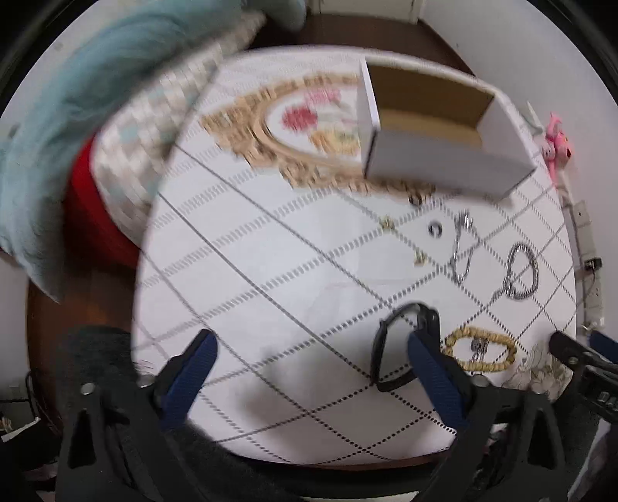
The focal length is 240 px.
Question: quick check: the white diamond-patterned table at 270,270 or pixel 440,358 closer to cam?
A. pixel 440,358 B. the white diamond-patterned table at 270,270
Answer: A

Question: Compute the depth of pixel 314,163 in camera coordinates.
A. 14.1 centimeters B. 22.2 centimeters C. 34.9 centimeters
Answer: B

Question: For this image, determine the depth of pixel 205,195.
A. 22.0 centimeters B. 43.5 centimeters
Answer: A

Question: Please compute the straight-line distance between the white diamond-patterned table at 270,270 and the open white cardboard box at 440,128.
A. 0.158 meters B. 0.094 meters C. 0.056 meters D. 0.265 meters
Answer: D

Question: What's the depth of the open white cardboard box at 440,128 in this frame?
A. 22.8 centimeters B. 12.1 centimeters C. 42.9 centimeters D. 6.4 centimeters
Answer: A

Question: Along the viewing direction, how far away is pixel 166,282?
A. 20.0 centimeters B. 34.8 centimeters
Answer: A

